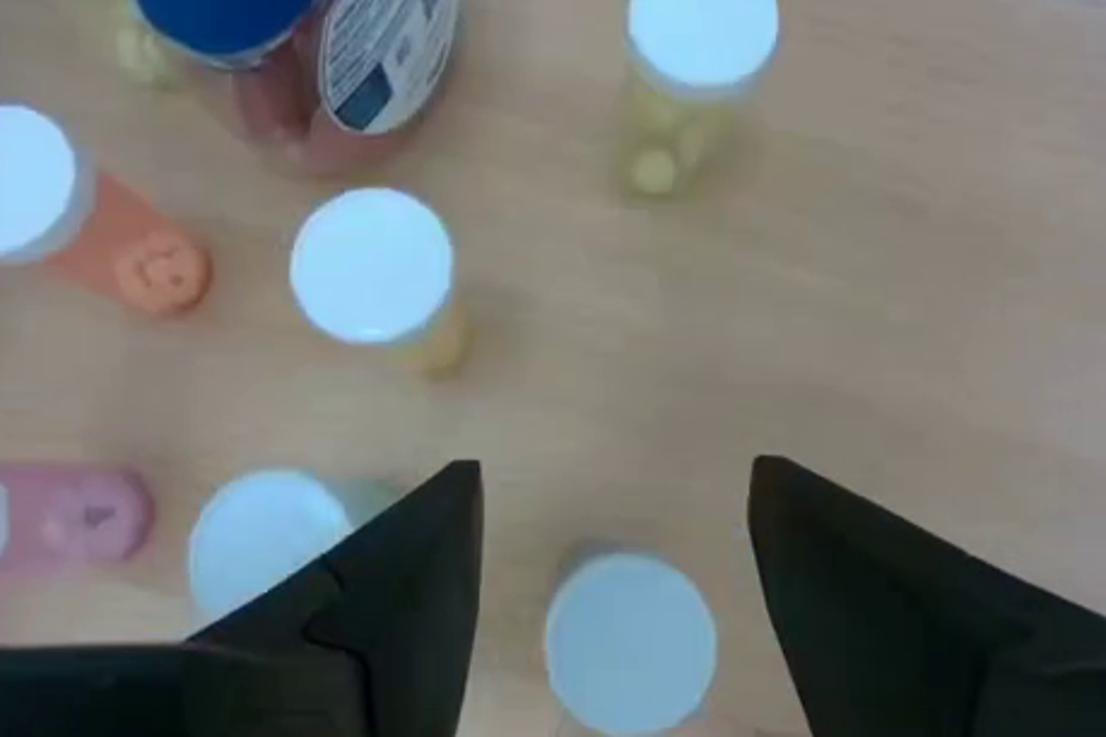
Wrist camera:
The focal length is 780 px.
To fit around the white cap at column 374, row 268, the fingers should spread 26 millimetres.
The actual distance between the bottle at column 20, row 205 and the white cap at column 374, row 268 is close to 60 millimetres.
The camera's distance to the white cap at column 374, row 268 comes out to 126 millimetres.
